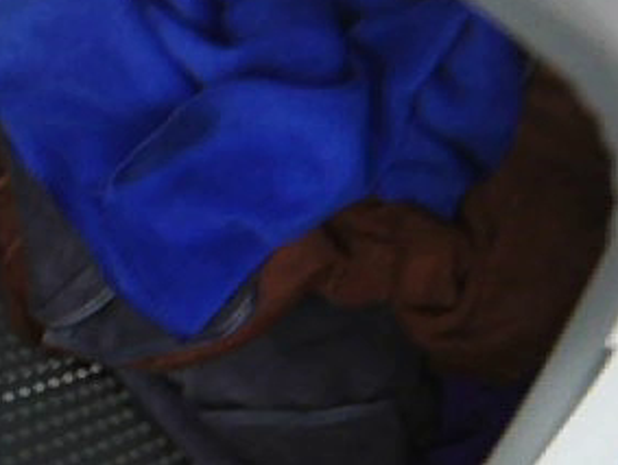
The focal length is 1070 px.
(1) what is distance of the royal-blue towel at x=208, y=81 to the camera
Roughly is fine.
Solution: 404 mm
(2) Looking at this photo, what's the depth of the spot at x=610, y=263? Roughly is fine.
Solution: 258 mm
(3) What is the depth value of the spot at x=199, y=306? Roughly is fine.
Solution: 437 mm
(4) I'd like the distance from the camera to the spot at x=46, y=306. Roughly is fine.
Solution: 485 mm
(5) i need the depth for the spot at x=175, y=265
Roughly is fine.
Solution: 433 mm
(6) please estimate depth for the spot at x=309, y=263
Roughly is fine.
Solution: 439 mm
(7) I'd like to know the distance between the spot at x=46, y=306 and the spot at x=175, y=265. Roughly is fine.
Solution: 87 mm
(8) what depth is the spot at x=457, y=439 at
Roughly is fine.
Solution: 442 mm
